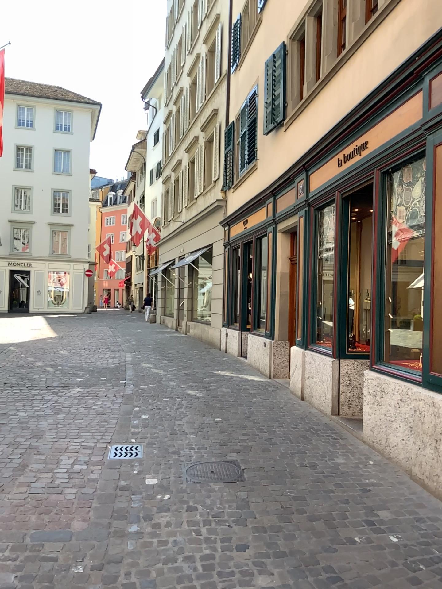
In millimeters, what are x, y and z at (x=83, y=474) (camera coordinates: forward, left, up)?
(4051, 1149, -1498)

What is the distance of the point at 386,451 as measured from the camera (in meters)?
4.56

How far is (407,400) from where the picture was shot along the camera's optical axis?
426 centimetres

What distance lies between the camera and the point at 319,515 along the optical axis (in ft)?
11.1

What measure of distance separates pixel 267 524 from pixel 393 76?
12.9ft

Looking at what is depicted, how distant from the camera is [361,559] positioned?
2861 mm

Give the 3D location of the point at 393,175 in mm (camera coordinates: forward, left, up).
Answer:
(4820, -1688, 1160)

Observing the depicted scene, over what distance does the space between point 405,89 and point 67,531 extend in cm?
447

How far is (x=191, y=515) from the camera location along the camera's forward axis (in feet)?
11.1

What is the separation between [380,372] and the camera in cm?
473

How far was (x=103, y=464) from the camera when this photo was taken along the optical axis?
14.1ft

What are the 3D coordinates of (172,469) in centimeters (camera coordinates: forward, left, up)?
(424, 43, -153)

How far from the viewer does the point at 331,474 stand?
416 centimetres

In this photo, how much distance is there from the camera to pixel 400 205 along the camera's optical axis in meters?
4.78
